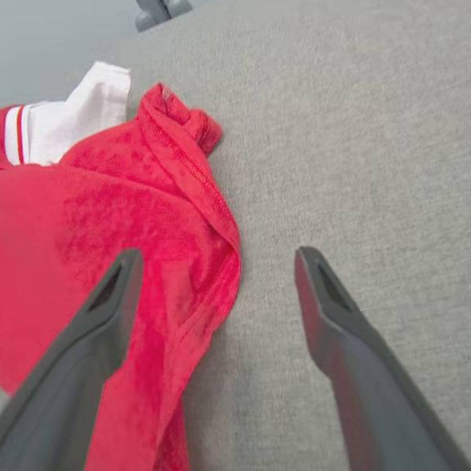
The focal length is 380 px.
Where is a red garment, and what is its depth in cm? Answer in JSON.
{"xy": [5, 237], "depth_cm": 23.7}
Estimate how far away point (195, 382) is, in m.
0.192
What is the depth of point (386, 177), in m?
0.203
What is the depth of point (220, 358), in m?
0.193
